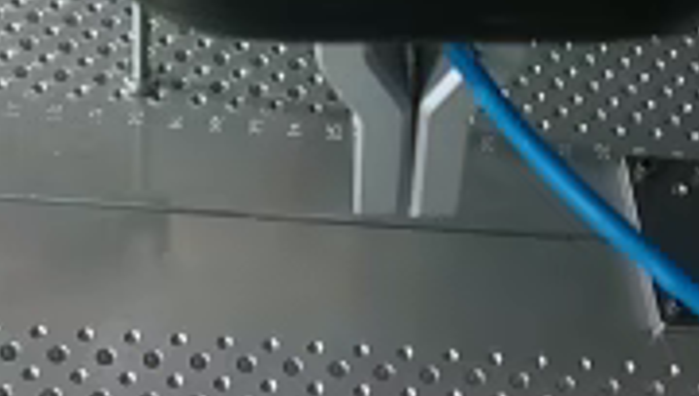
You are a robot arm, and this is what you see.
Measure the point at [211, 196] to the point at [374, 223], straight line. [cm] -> 7.9
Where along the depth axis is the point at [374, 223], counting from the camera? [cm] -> 56.3
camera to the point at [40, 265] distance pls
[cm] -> 52.6
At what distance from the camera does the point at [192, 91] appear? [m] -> 0.599
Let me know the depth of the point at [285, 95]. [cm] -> 60.6
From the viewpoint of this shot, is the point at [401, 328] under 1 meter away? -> yes
